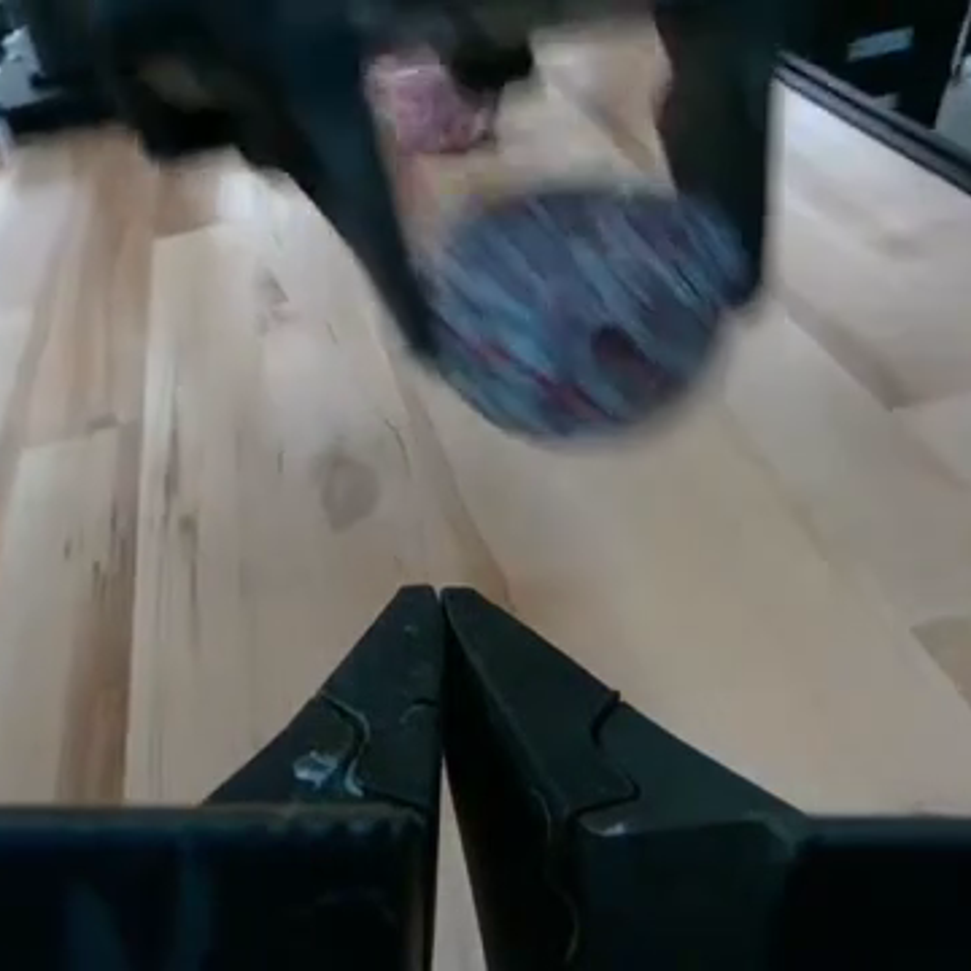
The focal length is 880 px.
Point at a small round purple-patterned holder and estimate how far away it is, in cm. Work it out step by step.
Position in the image: (583, 279)
Opposite edges: (438, 328), (738, 291)
Size in pixels = √((738 − 438)² + (328 − 291)²) = 302 px
Physical size ≈ 6.3 cm
Distance = focal length × physical size / size in pixels = 880 × 6.3 / 302 = 18.4 cm
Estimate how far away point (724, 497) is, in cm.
23.7
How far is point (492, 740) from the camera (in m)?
0.076
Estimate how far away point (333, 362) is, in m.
0.315
